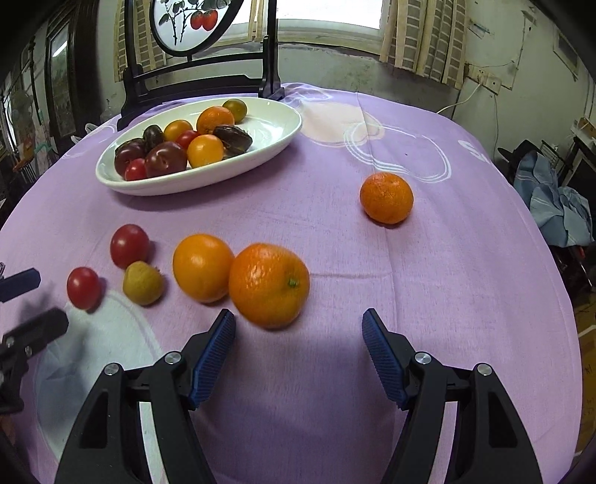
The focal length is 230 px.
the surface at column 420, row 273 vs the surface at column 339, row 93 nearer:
The surface at column 420, row 273
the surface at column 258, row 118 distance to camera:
28.1 centimetres
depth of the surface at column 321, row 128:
27.9 centimetres
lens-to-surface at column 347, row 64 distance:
69.5 centimetres
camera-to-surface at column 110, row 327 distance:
10.7 centimetres
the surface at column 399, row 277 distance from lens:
14.4 centimetres
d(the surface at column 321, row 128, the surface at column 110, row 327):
31.9 centimetres
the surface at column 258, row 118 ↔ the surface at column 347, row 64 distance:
77.1 centimetres
